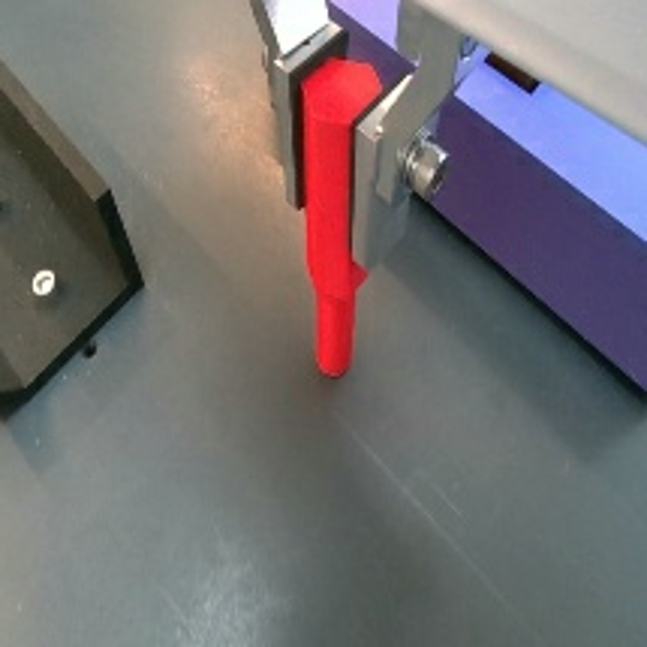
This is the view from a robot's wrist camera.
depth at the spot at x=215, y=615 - 162 millimetres.
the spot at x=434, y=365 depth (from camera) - 203 millimetres.
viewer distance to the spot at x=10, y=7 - 281 millimetres.
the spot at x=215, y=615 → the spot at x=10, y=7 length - 296 millimetres.
